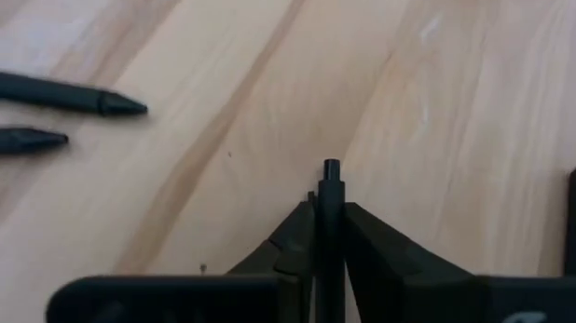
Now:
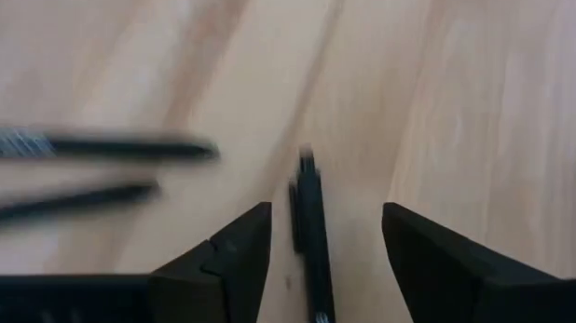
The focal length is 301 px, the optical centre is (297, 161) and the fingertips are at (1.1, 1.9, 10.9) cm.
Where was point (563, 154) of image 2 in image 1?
[529, 162]
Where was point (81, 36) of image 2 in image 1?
out of view
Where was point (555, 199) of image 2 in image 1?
[514, 207]
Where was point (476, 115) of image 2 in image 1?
[443, 112]
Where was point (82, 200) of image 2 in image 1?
out of view
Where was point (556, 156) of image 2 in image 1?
[521, 164]
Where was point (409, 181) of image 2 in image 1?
[359, 172]
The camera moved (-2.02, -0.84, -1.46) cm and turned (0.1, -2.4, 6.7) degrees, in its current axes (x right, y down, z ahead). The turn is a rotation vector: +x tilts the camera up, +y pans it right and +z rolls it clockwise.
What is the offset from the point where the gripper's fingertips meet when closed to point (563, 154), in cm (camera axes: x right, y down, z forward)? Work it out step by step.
Match in image 1: (529, 162)
Lens distortion: small
With the camera's turn undone = (529, 162) rotated by (-0.1, 2.4, -6.7) degrees = (548, 134)
Shift in y = 134 - 154 = -20 px
Pixels from centre = 134 - 161 = -27 px
Depth = (focal length * move down - pixels from centre * move ahead) / shift = (301 * (-0.84) - (-27) * (-1.46)) / (-20) = (-252.84 - 39.42) / (-20) = -292.26 / (-20) = 14.6 cm
Right of the camera ~ 13.1 cm
Down from the camera ~ -0.4 cm
Offset = (right, down, depth) - fingertips = (13.1, -0.4, 14.6) - (1.1, 1.9, 10.9) = (12.0, -2.3, 3.7) cm
Between the fingers? no
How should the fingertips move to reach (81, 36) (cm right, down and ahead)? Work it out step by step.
Match in image 1: out of view, so can't triangulate
Depth by eye ~ 14.2 cm
Right of the camera ~ -10.4 cm
Down from the camera ~ -6.0 cm
Offset = (right, down, depth) - fingertips = (-10.4, -6.0, 14.2) - (1.1, 1.9, 10.9) = (-11.5, -7.9, 3.3) cm
Between the fingers? no
